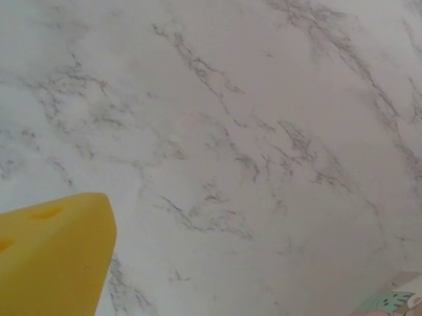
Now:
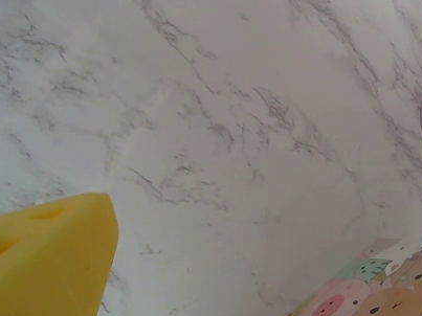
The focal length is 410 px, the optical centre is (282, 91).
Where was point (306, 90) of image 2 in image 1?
[327, 124]
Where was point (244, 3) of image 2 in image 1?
[269, 41]
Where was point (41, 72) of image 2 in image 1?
[84, 105]
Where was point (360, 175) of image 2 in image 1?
[381, 207]
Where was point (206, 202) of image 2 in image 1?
[232, 231]
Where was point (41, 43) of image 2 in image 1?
[85, 78]
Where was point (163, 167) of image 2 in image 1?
[193, 196]
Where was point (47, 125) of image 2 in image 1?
[88, 154]
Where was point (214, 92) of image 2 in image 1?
[240, 125]
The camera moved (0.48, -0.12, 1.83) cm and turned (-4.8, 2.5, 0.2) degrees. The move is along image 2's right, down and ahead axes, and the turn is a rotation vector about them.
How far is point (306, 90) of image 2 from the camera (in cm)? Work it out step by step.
Same point in image 1: (327, 124)
Lens distortion: small
With the camera's turn undone = (327, 124) rotated by (4.8, -2.5, -0.2) degrees = (309, 89)
Shift in x = 309 - 306 = 3 px, too small to triangulate
Depth by eye: about 38.8 cm
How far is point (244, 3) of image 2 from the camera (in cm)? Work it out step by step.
Same point in image 1: (269, 41)
Lens distortion: small
With the camera's turn undone = (269, 41) rotated by (4.8, -2.5, -0.2) degrees = (251, 6)
Shift in x = 251 - 244 = 7 px, too small to triangulate
Depth by eye: about 37.9 cm
